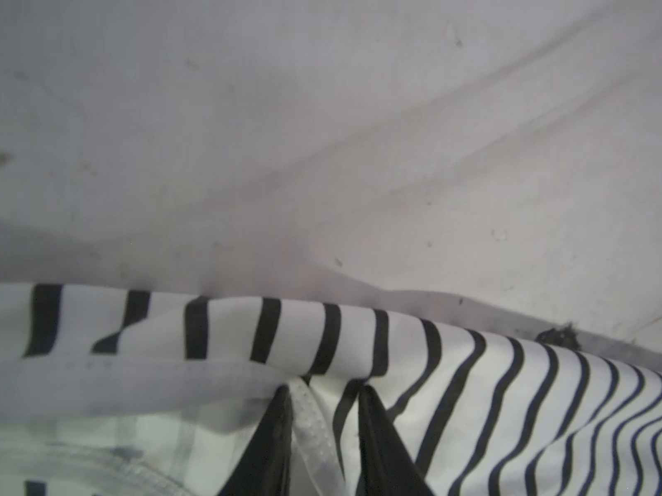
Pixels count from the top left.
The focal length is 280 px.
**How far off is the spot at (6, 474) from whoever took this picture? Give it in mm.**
76 mm

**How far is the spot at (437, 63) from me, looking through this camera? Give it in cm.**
7.9 cm

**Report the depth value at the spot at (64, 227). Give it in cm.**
7.0 cm

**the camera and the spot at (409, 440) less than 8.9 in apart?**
yes

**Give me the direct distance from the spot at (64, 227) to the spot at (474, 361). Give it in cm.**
13.3 cm

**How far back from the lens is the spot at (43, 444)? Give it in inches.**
3.0 in

